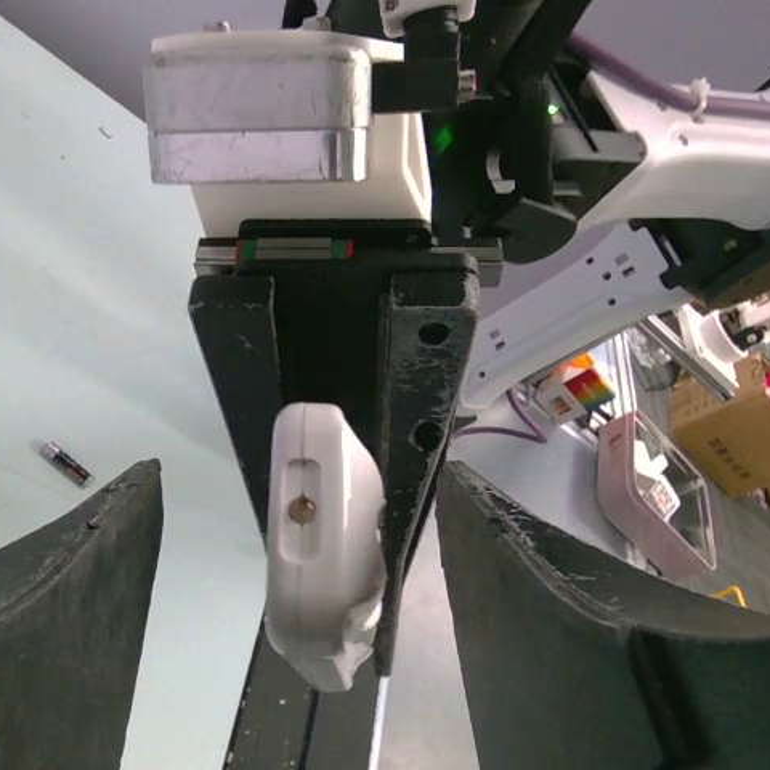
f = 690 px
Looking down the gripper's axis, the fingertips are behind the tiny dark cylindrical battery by 207 mm.
